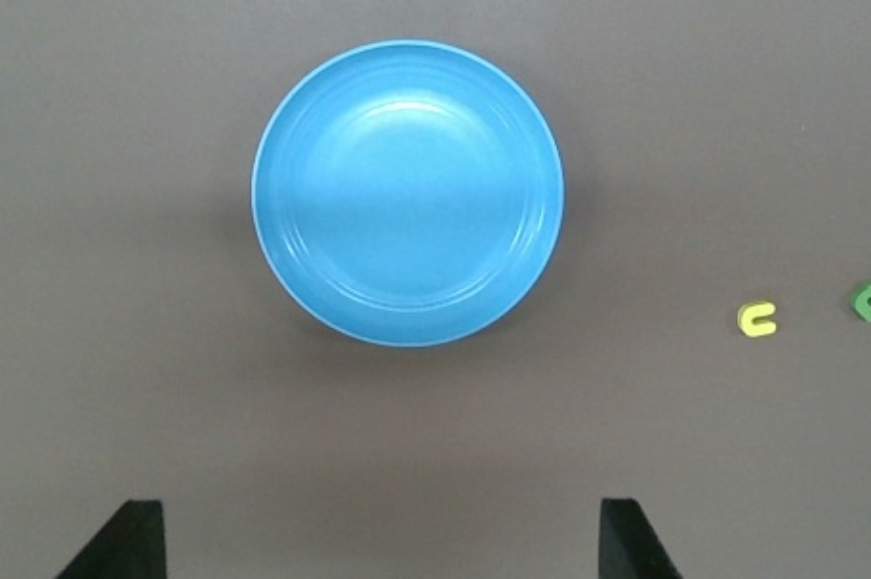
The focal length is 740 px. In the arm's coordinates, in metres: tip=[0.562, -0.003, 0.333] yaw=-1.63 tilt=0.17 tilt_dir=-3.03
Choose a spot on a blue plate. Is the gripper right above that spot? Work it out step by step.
Blue plate: pixel (408, 191)
Spot straight below the gripper: (399, 203)
Gap right in the image ≈ 0.007 m
Gap up in the image ≈ 0.007 m
Image right, in the arm's axes = (cos(yaw), sin(yaw)) = (cos(-1.63), sin(-1.63)) = (-0.059, -0.998)
Image up, in the arm's axes = (-sin(yaw), cos(yaw)) = (0.998, -0.059)
Move = gap right × image right + gap up × image up = 0.007 × (-0.059, -0.998) + 0.007 × (0.998, -0.059) = (0.007, -0.007) m
Goal = tip + move = (0.562, -0.003) + (0.007, -0.007) = (0.569, -0.010) m
Length of the move = √(0.007² + (-0.007)²) = 0.010 m
Lined up (within 0.02 m)? 0.010 < 0.02, so yes
